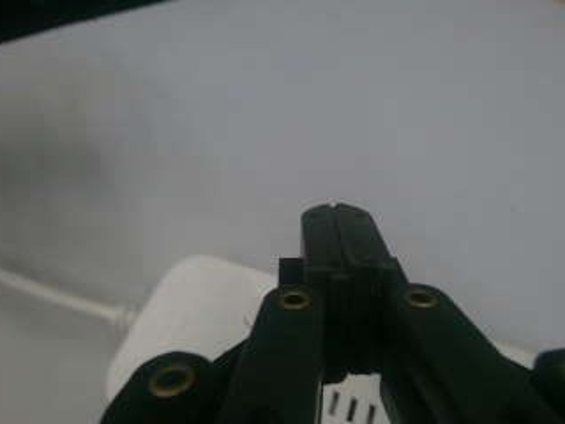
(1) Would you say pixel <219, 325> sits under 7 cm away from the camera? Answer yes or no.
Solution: no
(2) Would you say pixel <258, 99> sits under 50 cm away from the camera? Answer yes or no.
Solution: yes
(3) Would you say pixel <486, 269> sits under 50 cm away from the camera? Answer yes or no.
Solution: yes
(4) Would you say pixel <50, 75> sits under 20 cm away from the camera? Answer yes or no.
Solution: no
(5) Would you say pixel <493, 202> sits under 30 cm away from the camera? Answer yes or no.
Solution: yes
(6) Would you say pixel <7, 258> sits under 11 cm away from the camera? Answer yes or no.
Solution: no
